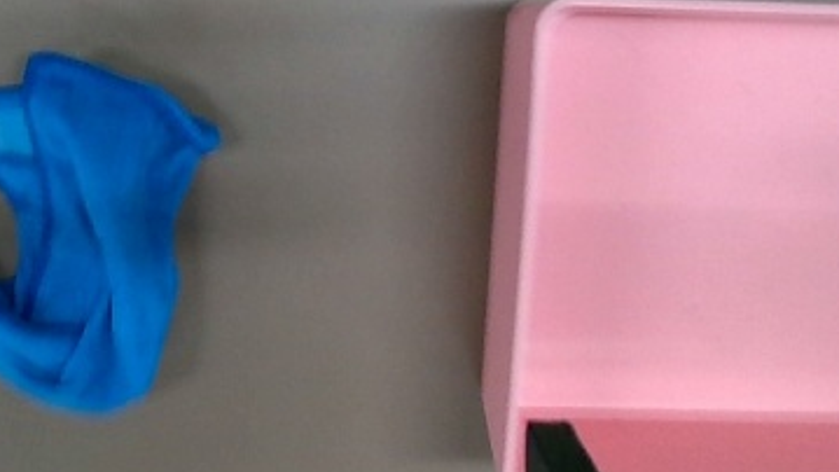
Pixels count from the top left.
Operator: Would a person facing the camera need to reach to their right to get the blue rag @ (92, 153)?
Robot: Yes.
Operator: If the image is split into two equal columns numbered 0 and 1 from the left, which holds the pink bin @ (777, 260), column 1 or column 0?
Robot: Column 1.
